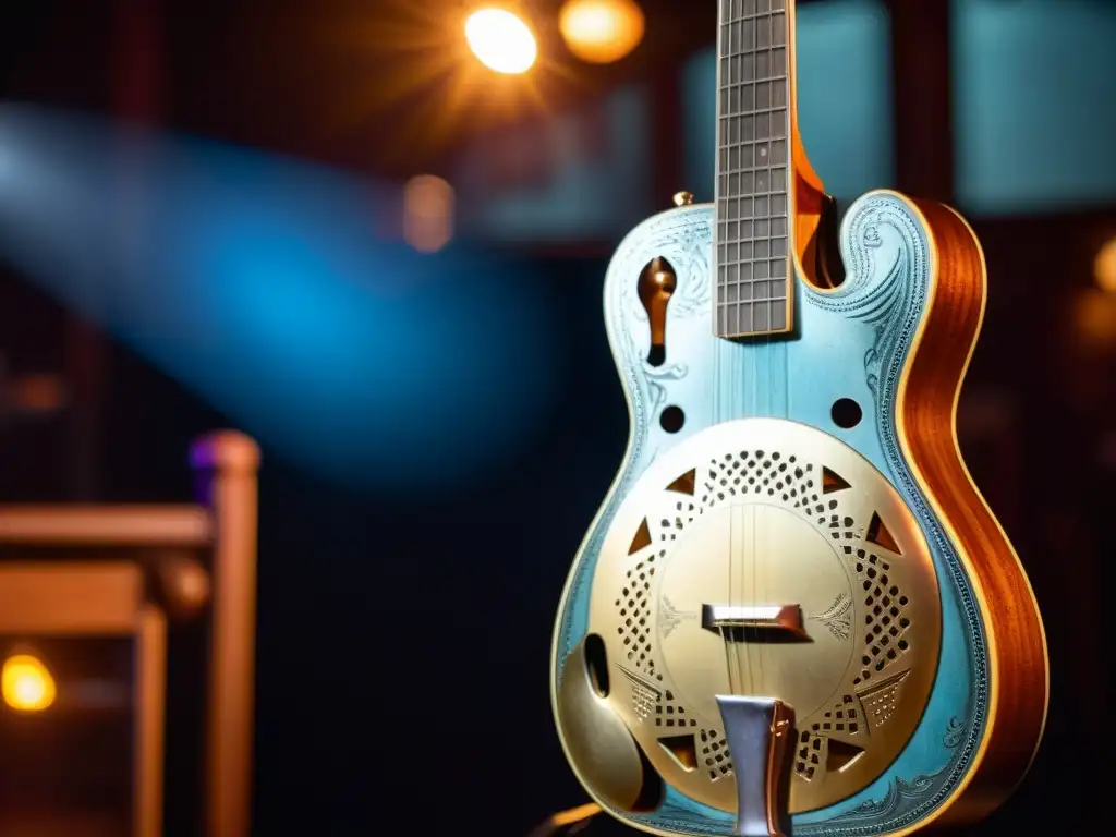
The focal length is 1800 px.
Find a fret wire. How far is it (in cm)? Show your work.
Location: (755, 112)
Edges: (719, 117), (786, 108)
Apparent size = √((786 - 719)² + (117 - 108)²) = 68 px
True size ≈ 5.0 cm
Depth = focal length × true size / apparent size = 1800 × 5.0 / 68 = 132.4 cm
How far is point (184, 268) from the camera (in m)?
1.89
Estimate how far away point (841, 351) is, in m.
1.29
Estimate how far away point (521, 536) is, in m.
1.78
